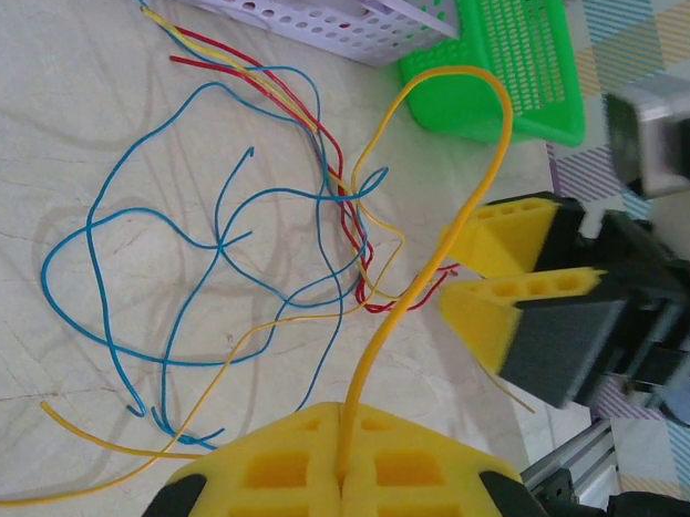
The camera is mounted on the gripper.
the spot at pixel <444, 51> distance from lens	37.0 cm
the spot at pixel <330, 385>–the spot at pixel <424, 298> distance	13.2 cm
the spot at pixel <424, 298> z distance from camera	39.1 cm
extra camera distance the spot at pixel <626, 413> compared to the spot at pixel <319, 182>	35.4 cm
depth order the spot at pixel <330, 385> vs the spot at pixel <524, 447> - farther	the spot at pixel <524, 447>
